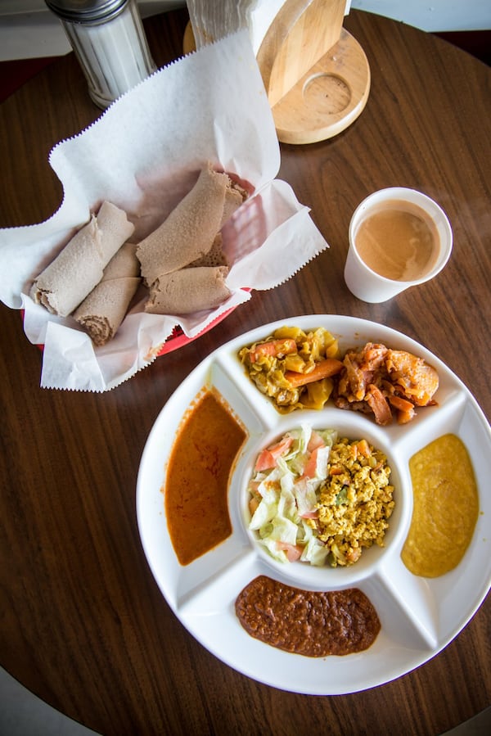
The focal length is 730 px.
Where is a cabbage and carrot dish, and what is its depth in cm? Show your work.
Position in the image: (294, 367)
Endpoints: (242, 363), (340, 369)
Apparent size = √((340 - 242)² + (369 - 363)²) = 98 px
Actual size ≈ 7.5 cm
Distance = focal length × actual size / apparent size = 730 × 7.5 / 98 = 55.9 cm
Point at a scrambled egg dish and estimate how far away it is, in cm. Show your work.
Position in the image: (354, 501)
Endpoints: (346, 563), (362, 440)
Apparent size = √((362 - 346)² + (563 - 440)²) = 124 px
Actual size ≈ 9.4 cm
Distance = focal length × actual size / apparent size = 730 × 9.4 / 124 = 55.3 cm
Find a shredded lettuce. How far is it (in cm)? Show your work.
Position in the image: (293, 496)
Endpoints: (281, 560), (304, 424)
Apparent size = √((304 - 281)² + (560 - 424)²) = 138 px
Actual size ≈ 10.6 cm
Distance = focal length × actual size / apparent size = 730 × 10.6 / 138 = 56.1 cm
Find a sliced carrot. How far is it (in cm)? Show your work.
Position in the image: (315, 373)
Endpoints: (288, 381), (342, 363)
Apparent size = √((342 - 288)² + (381 - 363)²) = 57 px
Actual size ≈ 4.4 cm
Distance = focal length × actual size / apparent size = 730 × 4.4 / 57 = 56.4 cm
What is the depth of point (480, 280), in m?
0.60
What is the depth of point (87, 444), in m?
0.57
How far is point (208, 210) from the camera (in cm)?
56.5
